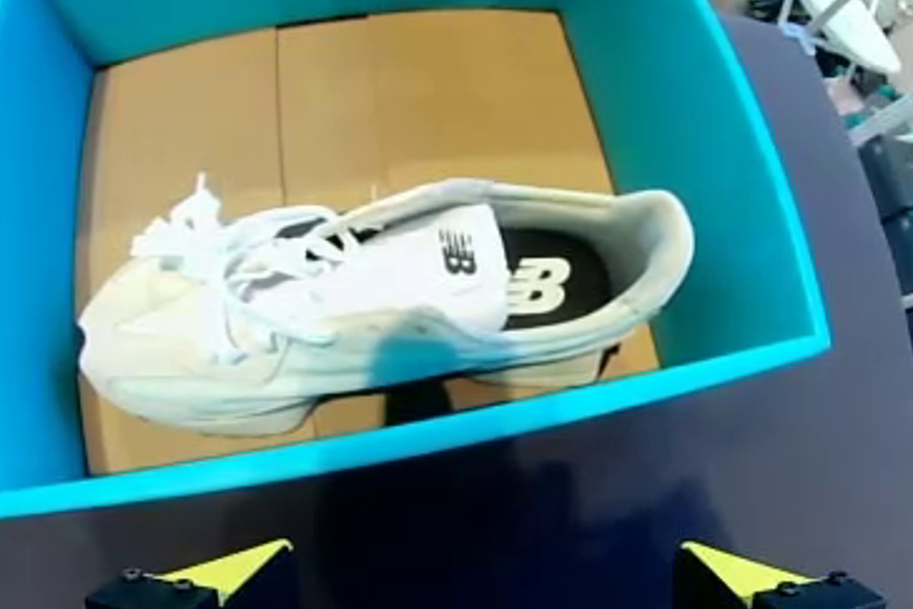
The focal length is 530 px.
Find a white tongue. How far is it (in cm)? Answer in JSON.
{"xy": [440, 259], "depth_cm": 19.4}
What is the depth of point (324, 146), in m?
0.292
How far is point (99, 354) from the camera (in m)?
0.194
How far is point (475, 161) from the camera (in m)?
0.312
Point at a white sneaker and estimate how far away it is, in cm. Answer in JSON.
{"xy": [249, 319], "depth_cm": 18.2}
